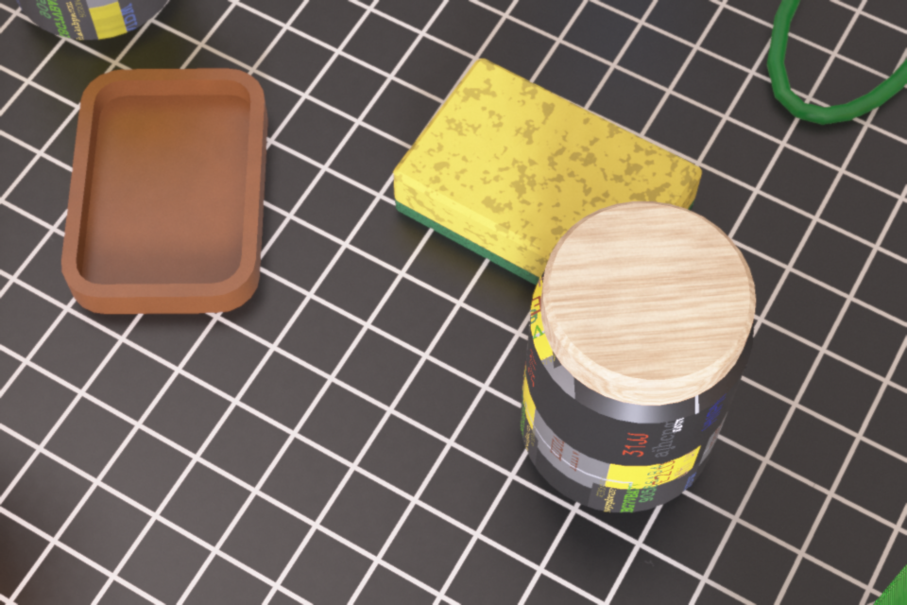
- Along the viewing direction, how far away is the sponge at pixel x=526, y=169?
- About 55.8 centimetres
- dist the tray at pixel x=166, y=192 to the sponge at pixel x=526, y=169?
- About 13.6 centimetres
- In terms of distance to the camera, which is greater: the jar at pixel x=634, y=354 or the tray at pixel x=166, y=192?
- The tray
